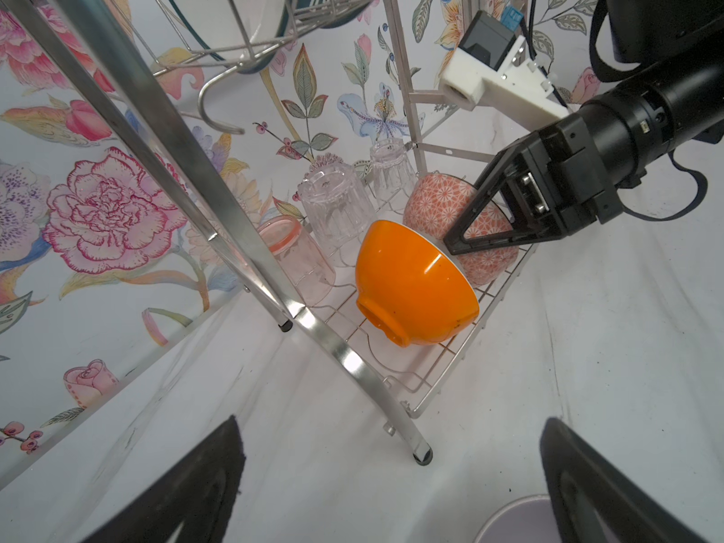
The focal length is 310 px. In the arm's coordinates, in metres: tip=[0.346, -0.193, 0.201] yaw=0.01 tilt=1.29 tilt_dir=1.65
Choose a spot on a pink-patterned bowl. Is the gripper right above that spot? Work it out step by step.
Pink-patterned bowl: at (443, 195)
Where the gripper would land: (456, 537)
Error right in the picture ~ 0.037 m, ignoring height (the point only appears left of the landing spot because of the viewpoint)
Error up in the picture ~ 0.185 m
Picture right, in the arm's axes = (cos(yaw), sin(yaw)) = (cos(0.01), sin(0.01)) = (1.000, 0.010)
Picture up, in the arm's axes = (-sin(yaw), cos(yaw)) = (-0.010, 1.000)
Move = error right * picture right + error up * picture up = 0.037 * (1.000, 0.010) + 0.185 * (-0.010, 1.000) = (0.035, 0.185) m
Target = tip + move = (0.346, -0.193) + (0.035, 0.185) = (0.381, -0.008) m
Length of the move = sqrt(0.035**2 + 0.185**2) = 0.188 m
Lined up (within 0.02 m)? 0.188 >= 0.02, so no
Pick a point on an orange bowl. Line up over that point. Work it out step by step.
Orange bowl: at (416, 295)
Where the gripper would land: (456, 537)
Error right in the picture ~ 0.003 m
Error up in the picture ~ 0.111 m
Picture right, in the arm's axes = (cos(yaw), sin(yaw)) = (cos(0.01), sin(0.01)) = (1.000, 0.010)
Picture up, in the arm's axes = (-sin(yaw), cos(yaw)) = (-0.010, 1.000)
Move = error right * picture right + error up * picture up = 0.003 * (1.000, 0.010) + 0.111 * (-0.010, 1.000) = (0.002, 0.111) m
Target = tip + move = (0.346, -0.193) + (0.002, 0.111) = (0.348, -0.082) m
Length of the move = sqrt(0.002**2 + 0.111**2) = 0.111 m
Already lined up (within 0.02 m)? 0.111 >= 0.02, so no
